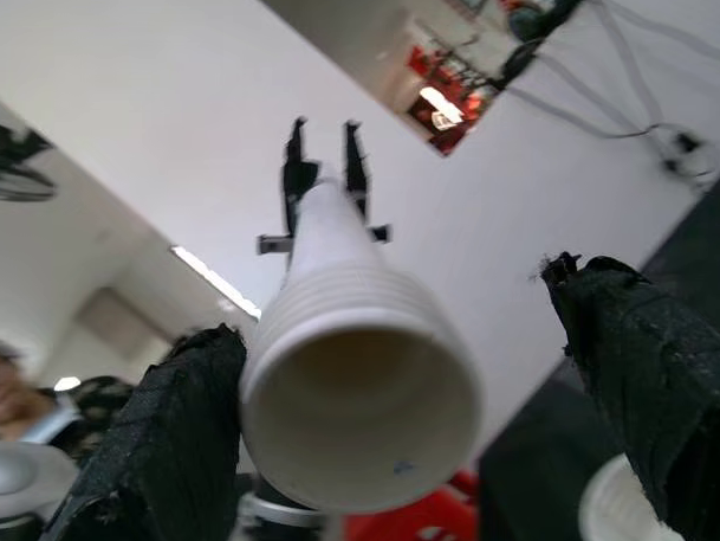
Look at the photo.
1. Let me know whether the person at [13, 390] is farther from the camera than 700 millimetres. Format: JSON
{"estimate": true}
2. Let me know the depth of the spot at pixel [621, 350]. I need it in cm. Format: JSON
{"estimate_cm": 7.6}
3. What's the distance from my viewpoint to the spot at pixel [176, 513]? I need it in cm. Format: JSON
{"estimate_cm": 6.4}
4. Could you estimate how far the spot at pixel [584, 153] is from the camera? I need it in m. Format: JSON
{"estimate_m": 0.885}
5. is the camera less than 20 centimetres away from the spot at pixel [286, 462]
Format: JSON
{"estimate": true}
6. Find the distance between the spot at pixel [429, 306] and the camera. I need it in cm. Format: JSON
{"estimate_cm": 8.2}
